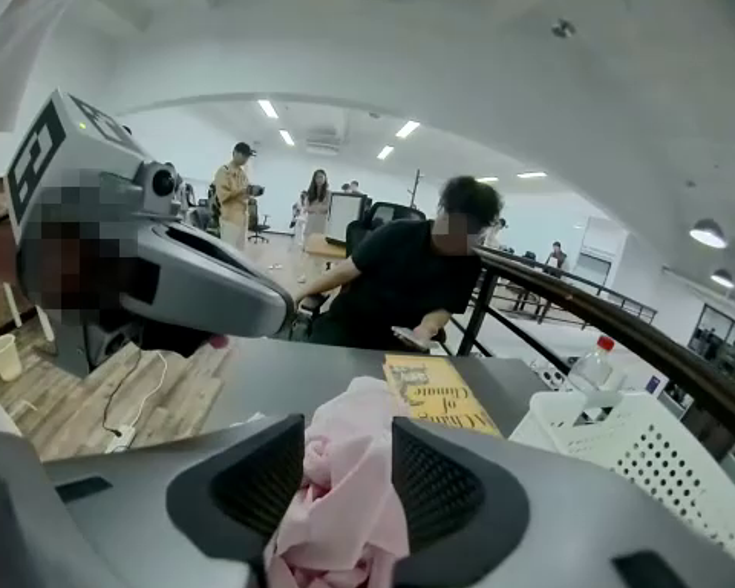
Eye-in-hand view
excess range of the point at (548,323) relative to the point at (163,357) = 209 cm
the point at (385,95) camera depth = 186 cm
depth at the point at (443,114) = 199 cm
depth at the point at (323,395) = 37 cm
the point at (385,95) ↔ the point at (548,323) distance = 393 cm
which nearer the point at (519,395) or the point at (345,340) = the point at (519,395)
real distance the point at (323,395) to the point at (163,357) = 159 cm
